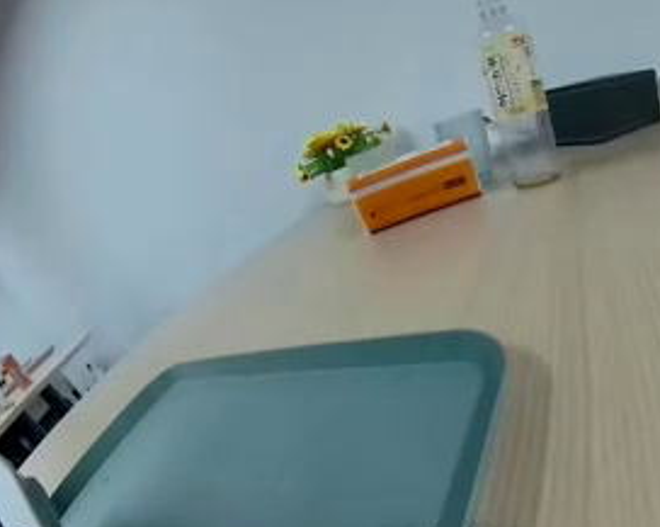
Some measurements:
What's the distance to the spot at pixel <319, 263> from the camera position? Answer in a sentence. It's roughly 49.6 cm from the lens.
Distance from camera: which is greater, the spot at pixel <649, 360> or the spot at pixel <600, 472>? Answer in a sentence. That's the spot at pixel <649, 360>.
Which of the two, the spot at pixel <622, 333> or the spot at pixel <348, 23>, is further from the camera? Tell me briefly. Looks like the spot at pixel <348, 23>.
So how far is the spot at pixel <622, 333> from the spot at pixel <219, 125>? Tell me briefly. 124.2 cm
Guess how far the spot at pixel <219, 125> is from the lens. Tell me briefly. Somewhere near 118.5 cm.
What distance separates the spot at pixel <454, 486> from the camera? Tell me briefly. Looks like 10.9 cm.
